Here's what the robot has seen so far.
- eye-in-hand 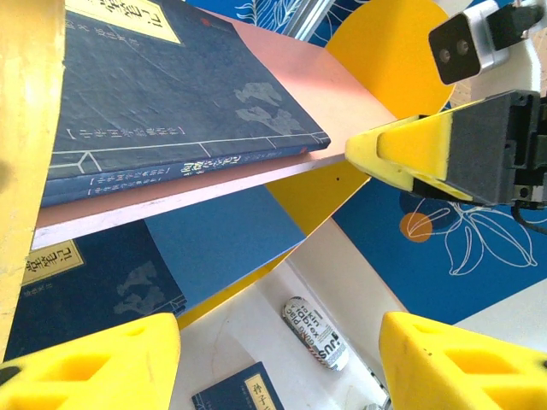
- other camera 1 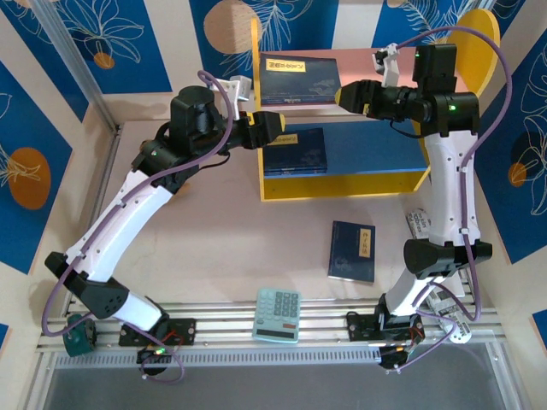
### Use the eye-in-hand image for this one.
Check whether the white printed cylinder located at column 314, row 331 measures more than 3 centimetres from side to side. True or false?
True.

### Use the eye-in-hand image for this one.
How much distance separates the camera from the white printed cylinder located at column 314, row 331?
65 centimetres.

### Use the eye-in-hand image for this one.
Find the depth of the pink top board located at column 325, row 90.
38 centimetres.

